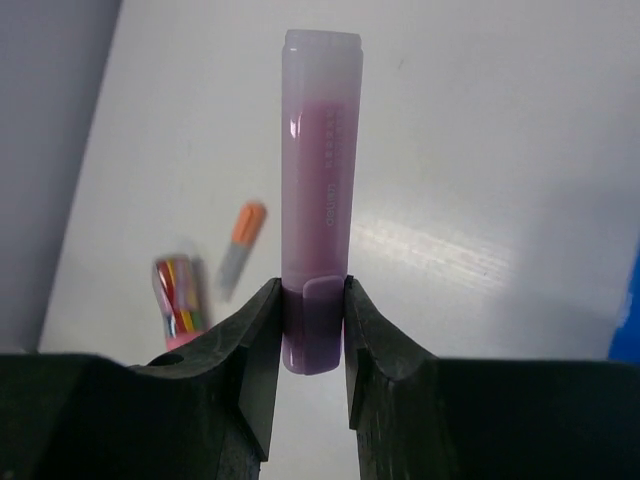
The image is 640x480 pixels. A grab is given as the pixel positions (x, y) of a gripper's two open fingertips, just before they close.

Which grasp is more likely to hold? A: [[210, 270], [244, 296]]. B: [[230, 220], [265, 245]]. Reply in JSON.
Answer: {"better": "B", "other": "slips"}

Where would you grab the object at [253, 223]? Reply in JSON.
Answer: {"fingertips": [[226, 232], [262, 251]]}

